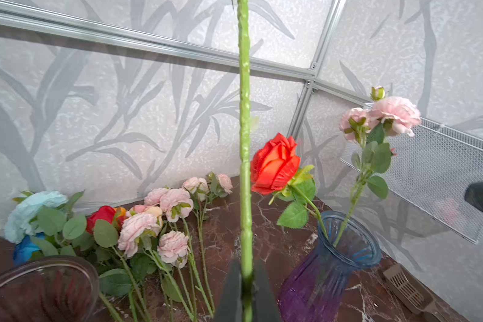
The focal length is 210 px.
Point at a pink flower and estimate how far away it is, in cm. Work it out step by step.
Pixel: (173, 243)
Edge pixels: (158, 245), (188, 251)
Span in the image = sqrt((188 - 158)**2 + (251 - 245)**2) = 31 px
Physical span ~ 6.2 cm
Depth = focal length * physical span / span in the image = 210 * 6.2 / 31 = 42.0 cm
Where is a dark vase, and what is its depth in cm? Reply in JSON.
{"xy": [311, 292], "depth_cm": 36.1}
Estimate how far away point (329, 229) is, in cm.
36.5
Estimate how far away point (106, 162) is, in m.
0.51
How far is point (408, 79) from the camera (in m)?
0.59
